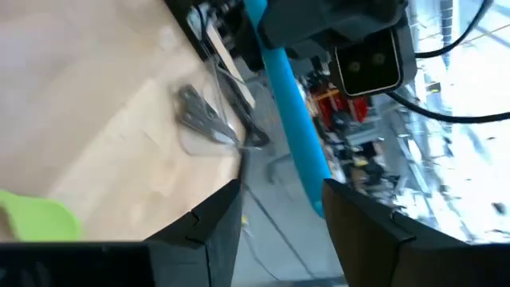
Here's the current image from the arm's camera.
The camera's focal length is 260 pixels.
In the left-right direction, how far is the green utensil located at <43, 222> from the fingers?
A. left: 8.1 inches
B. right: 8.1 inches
A

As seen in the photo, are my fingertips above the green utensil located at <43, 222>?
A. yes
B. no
A

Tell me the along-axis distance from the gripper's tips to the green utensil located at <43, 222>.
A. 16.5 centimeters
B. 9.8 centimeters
B

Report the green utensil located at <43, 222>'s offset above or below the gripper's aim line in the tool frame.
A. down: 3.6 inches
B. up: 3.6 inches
A

